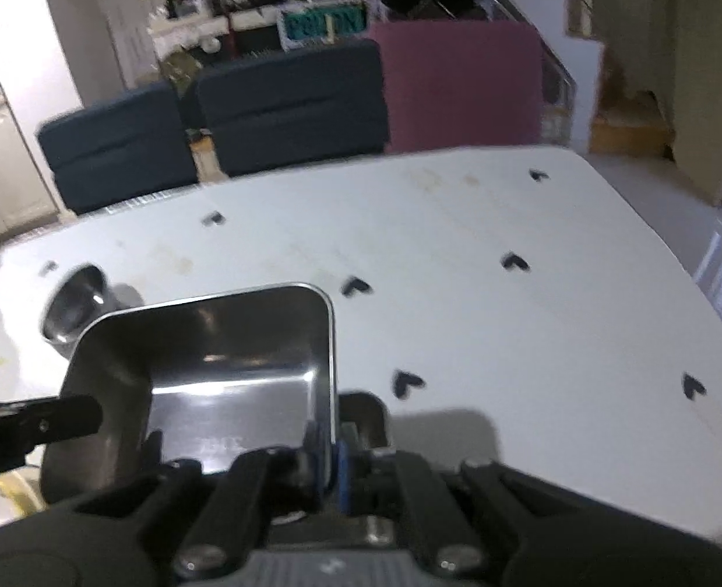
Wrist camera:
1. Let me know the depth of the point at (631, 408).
~29.1 cm.
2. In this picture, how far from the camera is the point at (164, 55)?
~169.3 cm.
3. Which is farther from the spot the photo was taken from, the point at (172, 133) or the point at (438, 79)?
The point at (438, 79).
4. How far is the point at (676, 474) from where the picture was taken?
~24.4 cm.
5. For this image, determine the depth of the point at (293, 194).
~53.9 cm.
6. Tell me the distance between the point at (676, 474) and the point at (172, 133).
~100.2 cm.
